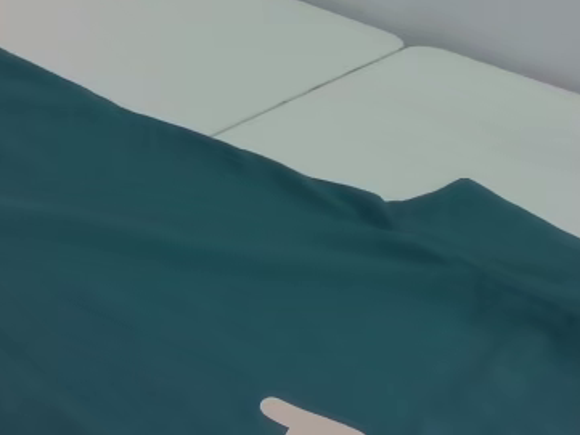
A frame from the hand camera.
Am I right that the spot at column 52, row 249 is closer to the camera than the spot at column 32, row 8, or not?
yes
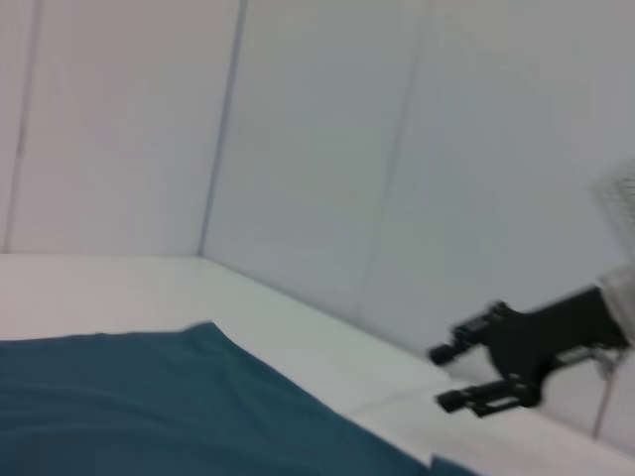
Am I right that the pale wall at column 317, row 149 is closer to the camera than the spot at column 497, row 347, or not?
no
